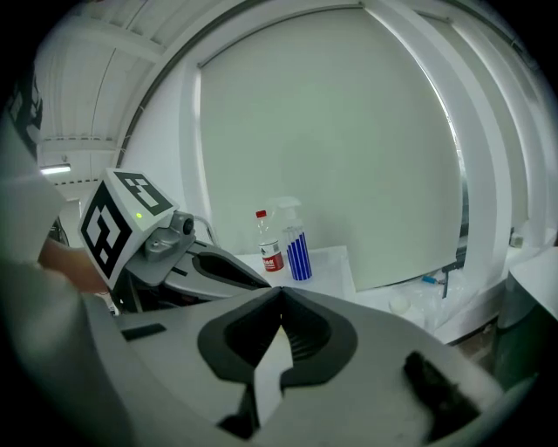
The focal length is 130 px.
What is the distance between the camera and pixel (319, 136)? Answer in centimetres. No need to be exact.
Pixel (319, 136) lies at roughly 55 centimetres from the camera.
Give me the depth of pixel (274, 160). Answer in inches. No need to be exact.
The distance from the camera to pixel (274, 160) is 25 inches.
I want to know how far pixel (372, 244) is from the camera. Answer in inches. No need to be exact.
The camera sees pixel (372, 244) at a depth of 22 inches.
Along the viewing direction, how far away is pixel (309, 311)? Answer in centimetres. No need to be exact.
Pixel (309, 311) is at a depth of 7 centimetres.
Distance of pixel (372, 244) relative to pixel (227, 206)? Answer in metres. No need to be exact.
Measured point to point, pixel (227, 206) and pixel (372, 244) are 0.82 metres apart.
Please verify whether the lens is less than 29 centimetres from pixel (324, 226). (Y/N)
N
